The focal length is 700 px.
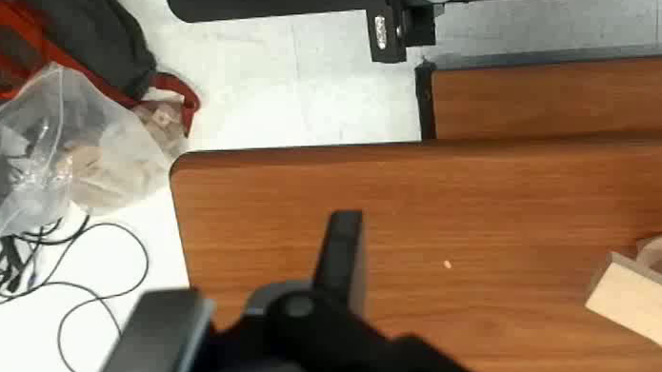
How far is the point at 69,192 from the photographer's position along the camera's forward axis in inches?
50.77

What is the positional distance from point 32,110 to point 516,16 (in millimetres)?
786

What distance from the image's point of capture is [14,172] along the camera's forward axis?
1.228m

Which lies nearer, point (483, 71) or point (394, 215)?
point (394, 215)

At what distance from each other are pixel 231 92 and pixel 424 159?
992 millimetres

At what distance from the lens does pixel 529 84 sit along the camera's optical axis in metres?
1.091

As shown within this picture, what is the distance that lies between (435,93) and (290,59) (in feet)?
1.043

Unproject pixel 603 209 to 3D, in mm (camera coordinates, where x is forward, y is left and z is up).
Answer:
(414, -168, -15)

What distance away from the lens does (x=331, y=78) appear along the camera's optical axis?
4.305 feet

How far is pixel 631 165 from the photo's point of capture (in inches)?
15.67

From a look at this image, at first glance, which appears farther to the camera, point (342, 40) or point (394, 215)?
point (342, 40)

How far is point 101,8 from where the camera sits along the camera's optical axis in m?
1.335

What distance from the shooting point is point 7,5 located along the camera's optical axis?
124.8cm

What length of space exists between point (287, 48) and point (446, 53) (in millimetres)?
305

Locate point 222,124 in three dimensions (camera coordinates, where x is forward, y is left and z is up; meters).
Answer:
(1.421, 0.209, 0.123)

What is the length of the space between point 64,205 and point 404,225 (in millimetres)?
984

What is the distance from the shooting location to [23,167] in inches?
48.09

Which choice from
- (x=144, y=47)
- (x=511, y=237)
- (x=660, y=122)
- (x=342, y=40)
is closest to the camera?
(x=511, y=237)

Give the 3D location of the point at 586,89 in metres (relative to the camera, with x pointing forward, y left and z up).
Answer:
(1.069, -0.407, 0.154)

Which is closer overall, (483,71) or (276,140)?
(483,71)

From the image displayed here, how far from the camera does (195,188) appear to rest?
0.505m

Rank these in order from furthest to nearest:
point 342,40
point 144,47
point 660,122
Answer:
point 144,47 > point 342,40 > point 660,122

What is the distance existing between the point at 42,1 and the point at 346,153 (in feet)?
3.288
